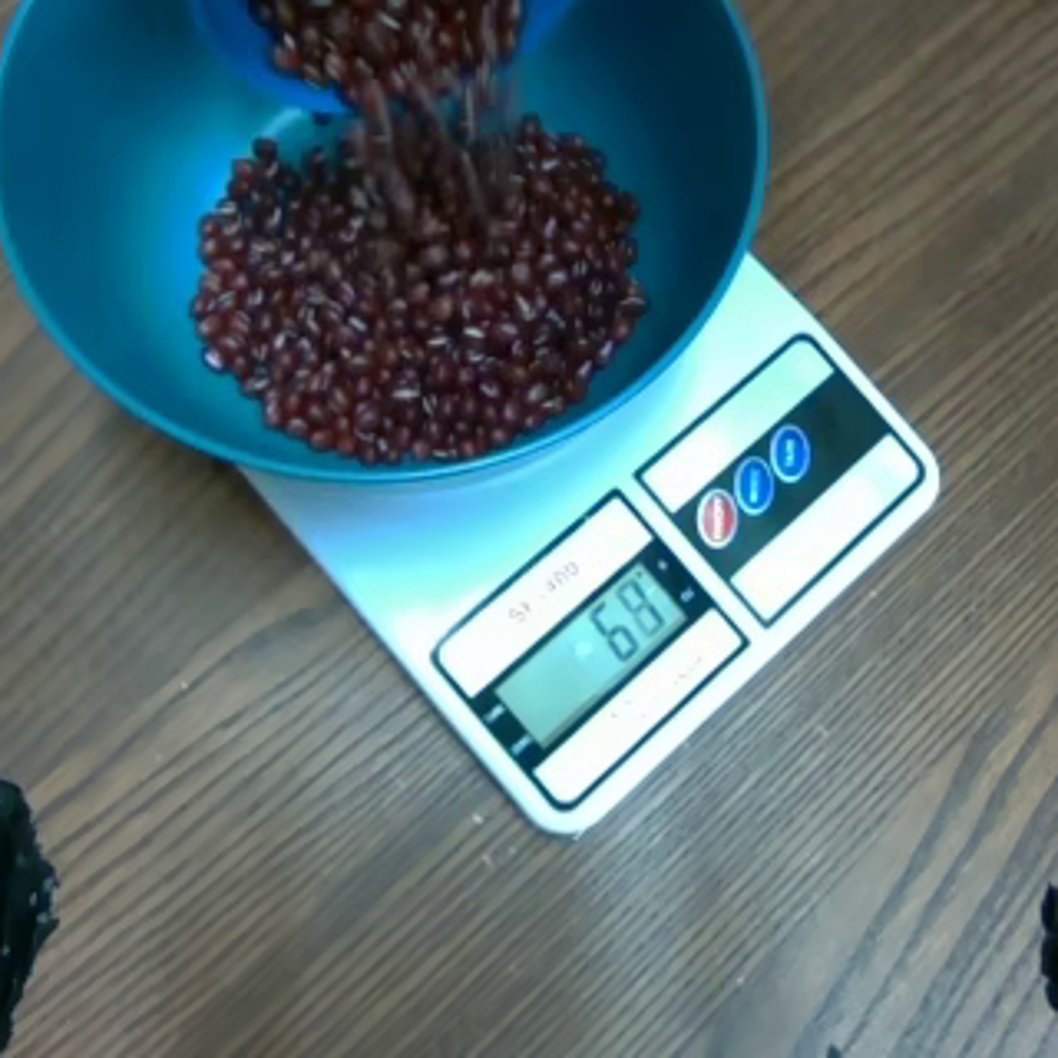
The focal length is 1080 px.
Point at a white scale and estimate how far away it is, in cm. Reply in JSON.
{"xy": [590, 580], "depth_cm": 28.9}
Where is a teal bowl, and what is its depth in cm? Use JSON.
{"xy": [127, 117], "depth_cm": 27.0}
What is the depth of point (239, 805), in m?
0.28
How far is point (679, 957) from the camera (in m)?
0.28
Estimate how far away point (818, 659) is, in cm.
30.5
